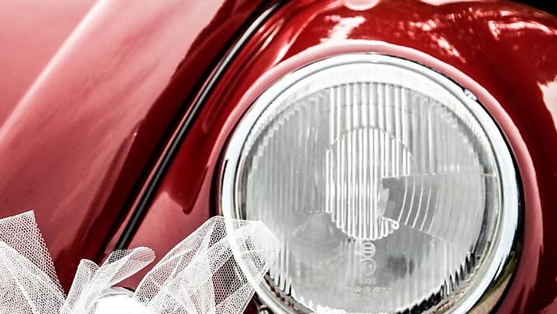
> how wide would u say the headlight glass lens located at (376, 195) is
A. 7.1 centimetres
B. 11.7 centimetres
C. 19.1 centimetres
C.
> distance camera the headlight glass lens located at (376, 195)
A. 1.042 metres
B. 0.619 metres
A.
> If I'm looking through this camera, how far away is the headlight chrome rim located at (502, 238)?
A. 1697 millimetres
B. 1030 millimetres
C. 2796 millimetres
B.
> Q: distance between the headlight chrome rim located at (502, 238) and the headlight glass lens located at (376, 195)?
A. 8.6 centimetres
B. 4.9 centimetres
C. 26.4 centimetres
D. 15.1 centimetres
A.
